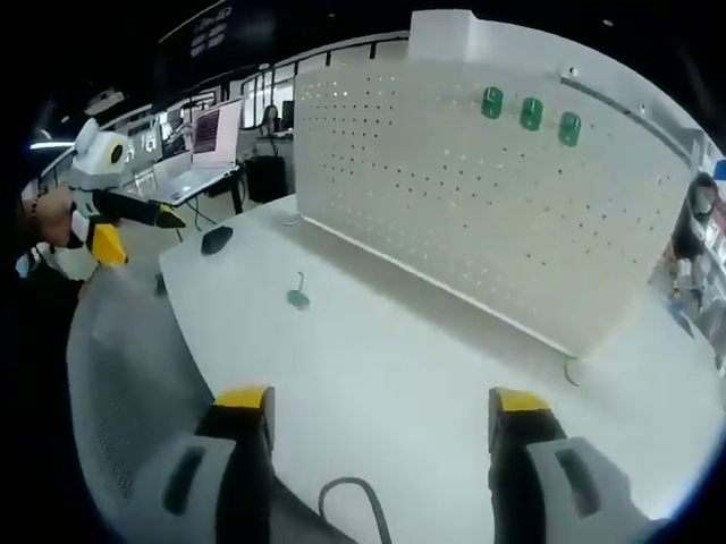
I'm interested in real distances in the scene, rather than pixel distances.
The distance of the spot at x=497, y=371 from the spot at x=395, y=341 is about 153 millimetres.
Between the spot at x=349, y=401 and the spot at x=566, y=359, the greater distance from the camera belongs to the spot at x=566, y=359.
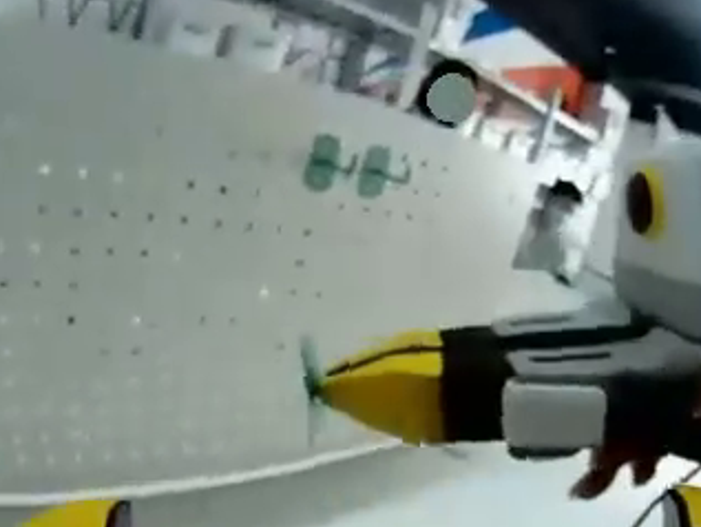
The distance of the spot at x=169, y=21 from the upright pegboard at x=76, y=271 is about 1977 millimetres.
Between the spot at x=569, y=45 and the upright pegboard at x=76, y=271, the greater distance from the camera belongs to the spot at x=569, y=45.
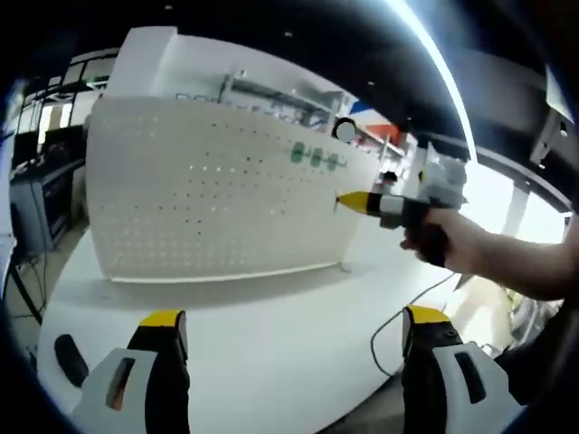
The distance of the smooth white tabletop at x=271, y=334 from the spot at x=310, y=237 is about 274 millimetres.
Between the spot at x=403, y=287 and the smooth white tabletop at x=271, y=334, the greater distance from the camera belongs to the spot at x=403, y=287.
